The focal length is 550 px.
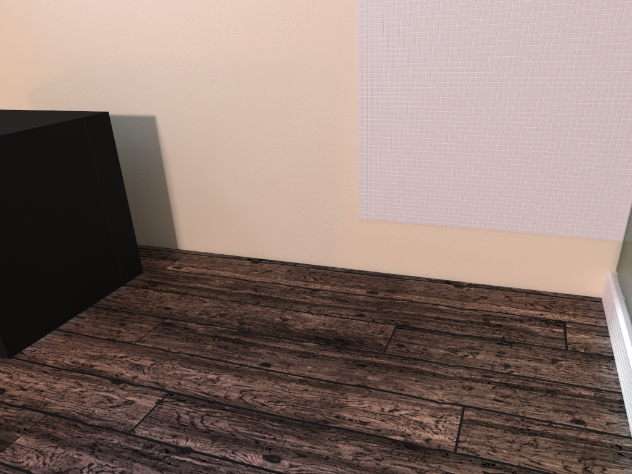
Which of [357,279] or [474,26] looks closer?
[474,26]

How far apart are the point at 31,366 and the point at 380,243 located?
1.49 meters

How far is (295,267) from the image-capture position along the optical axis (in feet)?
8.73

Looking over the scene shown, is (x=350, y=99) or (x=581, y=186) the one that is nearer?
(x=581, y=186)

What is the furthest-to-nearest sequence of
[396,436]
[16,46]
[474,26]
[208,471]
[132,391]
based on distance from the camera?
[16,46], [474,26], [132,391], [396,436], [208,471]

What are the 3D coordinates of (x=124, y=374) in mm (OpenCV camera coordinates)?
(-663, 399, 1891)

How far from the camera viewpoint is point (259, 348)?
2010mm

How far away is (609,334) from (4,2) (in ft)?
10.1

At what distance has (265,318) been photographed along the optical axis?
7.24 feet

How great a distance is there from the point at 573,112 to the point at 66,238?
1992 mm

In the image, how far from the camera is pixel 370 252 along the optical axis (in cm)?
254

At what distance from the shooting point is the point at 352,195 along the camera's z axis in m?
2.44

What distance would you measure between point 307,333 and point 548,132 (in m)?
1.18

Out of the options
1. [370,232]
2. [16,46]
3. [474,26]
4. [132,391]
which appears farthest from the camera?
[16,46]

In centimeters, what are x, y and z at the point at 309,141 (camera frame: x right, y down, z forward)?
(-3, -52, 240)

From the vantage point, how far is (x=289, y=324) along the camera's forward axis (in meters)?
2.16

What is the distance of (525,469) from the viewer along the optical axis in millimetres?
1443

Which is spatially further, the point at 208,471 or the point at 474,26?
the point at 474,26

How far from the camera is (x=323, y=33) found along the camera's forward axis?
7.21 feet

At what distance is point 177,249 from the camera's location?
2.94 m

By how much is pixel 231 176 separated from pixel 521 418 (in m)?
1.67

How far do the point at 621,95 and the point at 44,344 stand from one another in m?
2.30

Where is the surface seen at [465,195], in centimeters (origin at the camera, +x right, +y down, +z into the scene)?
(62, -26, 227)
